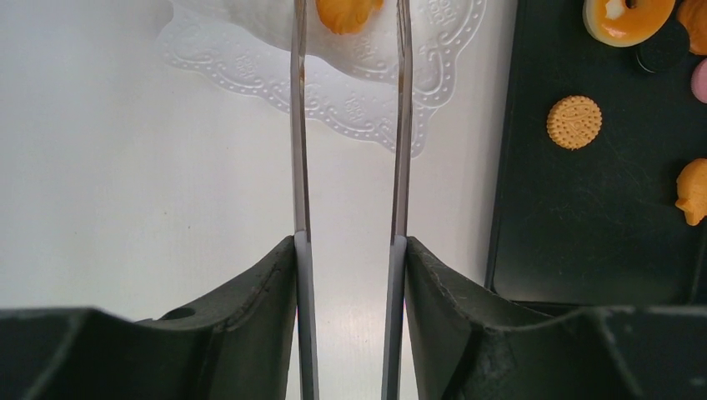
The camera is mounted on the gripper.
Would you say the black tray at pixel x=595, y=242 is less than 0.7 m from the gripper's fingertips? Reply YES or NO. YES
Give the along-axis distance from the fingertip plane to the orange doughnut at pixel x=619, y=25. approximately 0.226 m
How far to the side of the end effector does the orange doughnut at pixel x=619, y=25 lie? right by 0.228 m
